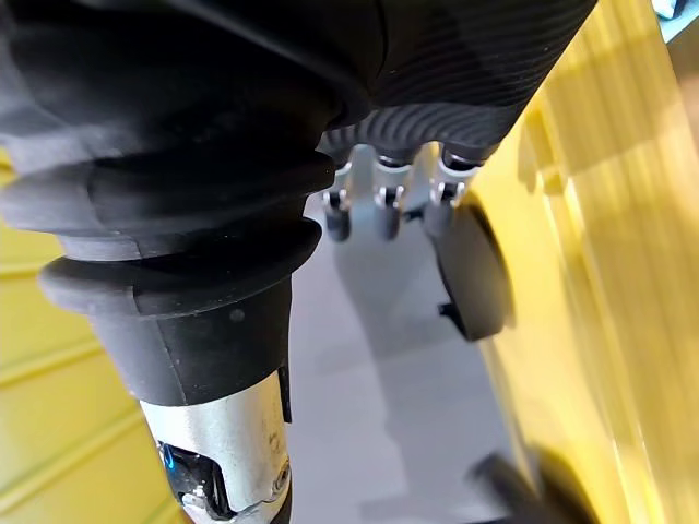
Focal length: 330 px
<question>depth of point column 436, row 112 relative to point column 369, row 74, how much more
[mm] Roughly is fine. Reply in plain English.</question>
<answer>About 28 mm further away.</answer>
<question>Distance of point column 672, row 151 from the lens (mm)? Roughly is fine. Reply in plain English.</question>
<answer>Somewhere near 144 mm.</answer>
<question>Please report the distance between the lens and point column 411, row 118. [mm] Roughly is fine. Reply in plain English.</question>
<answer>Estimated at 91 mm.</answer>
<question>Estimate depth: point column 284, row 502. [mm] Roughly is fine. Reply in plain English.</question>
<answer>I'd estimate 106 mm.</answer>
